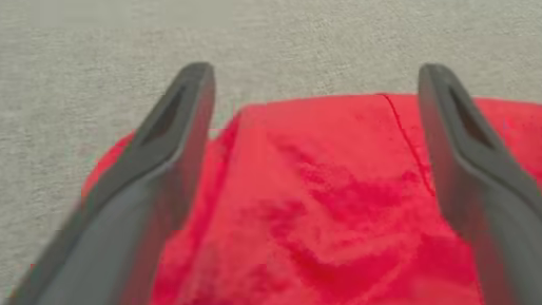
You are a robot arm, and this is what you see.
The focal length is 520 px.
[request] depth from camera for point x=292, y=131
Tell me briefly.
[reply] 18.6 centimeters.
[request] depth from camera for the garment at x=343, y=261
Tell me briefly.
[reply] 17.0 centimeters.
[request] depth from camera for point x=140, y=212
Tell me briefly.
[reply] 7.6 centimeters.
